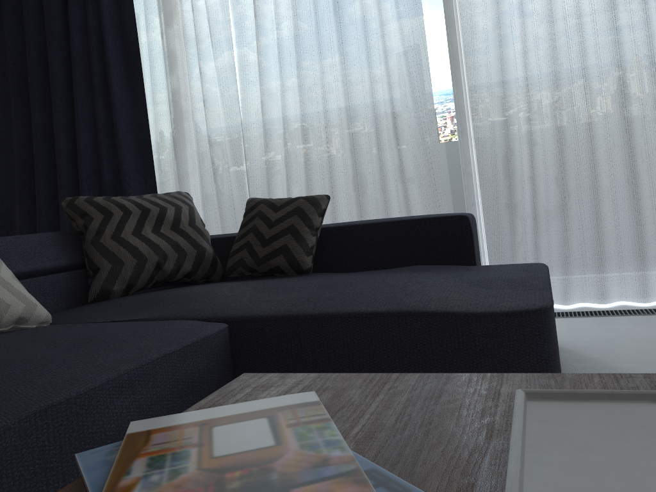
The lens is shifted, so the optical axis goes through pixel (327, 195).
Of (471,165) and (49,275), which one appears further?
(471,165)

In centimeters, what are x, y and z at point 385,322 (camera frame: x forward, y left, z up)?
(146, -15, -33)

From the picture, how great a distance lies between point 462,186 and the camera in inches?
116

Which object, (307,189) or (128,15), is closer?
(307,189)

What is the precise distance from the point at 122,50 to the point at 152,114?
433 mm

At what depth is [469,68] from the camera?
277cm

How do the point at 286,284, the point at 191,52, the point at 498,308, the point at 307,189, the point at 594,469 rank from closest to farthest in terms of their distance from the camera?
the point at 594,469 < the point at 498,308 < the point at 286,284 < the point at 307,189 < the point at 191,52

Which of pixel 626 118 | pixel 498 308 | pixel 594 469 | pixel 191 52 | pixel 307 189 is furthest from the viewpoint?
pixel 191 52

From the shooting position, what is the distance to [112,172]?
3.54 metres

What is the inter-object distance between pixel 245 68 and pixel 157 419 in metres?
2.80

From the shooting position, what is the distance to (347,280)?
1894 mm

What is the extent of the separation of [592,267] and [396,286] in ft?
4.43

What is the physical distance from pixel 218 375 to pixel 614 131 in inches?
81.8

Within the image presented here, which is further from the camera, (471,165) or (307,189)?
(307,189)

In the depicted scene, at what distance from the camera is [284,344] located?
5.11 ft

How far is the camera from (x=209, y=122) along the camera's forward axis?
10.8 ft

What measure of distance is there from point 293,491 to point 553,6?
104 inches

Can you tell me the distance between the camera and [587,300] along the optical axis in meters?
2.62

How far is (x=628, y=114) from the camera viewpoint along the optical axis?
2.50 metres

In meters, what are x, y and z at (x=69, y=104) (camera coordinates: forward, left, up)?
(3.64, 1.66, 0.58)

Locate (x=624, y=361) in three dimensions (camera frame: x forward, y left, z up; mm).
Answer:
(1778, -931, -522)

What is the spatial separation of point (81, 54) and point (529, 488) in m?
3.75

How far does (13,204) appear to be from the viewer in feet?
12.5
